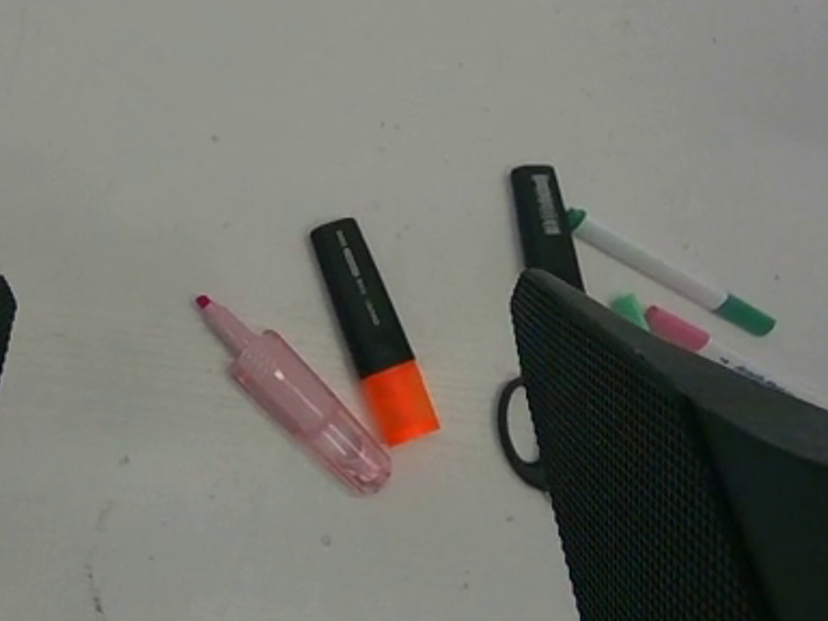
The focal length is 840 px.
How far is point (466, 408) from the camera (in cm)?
39.0
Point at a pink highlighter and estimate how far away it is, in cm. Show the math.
Position in the image: (302, 387)
Edge pixels: (197, 298), (383, 484)
Size in pixels = √((383 - 197)² + (484 - 298)²) = 263 px
Real size ≈ 11.5 cm
Depth = focal length · real size / size in pixels = 840 · 11.5 / 263 = 36.7 cm
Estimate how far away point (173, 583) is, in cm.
34.0
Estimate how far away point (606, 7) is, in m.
0.489
